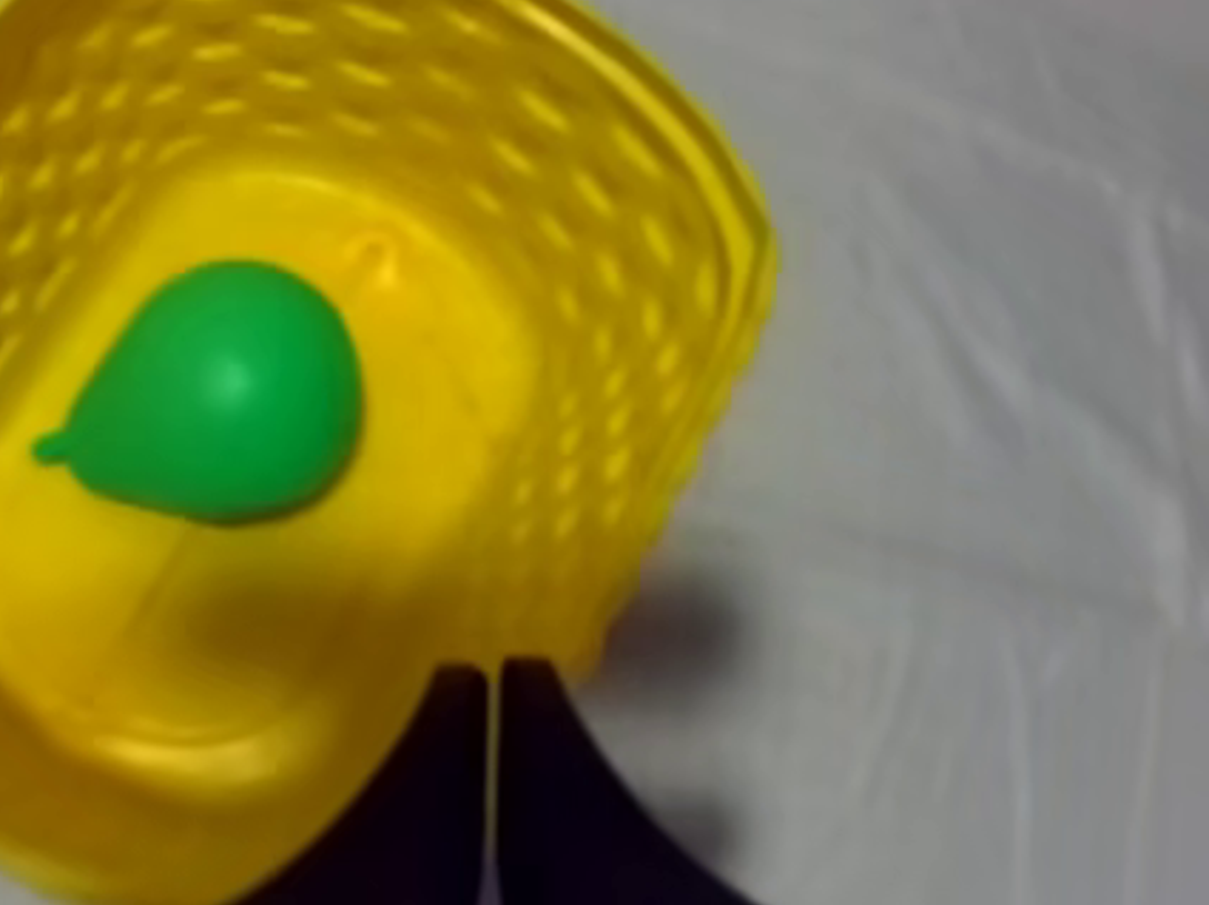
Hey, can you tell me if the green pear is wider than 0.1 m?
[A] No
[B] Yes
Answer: [A]
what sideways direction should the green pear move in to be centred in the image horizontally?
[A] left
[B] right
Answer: [B]
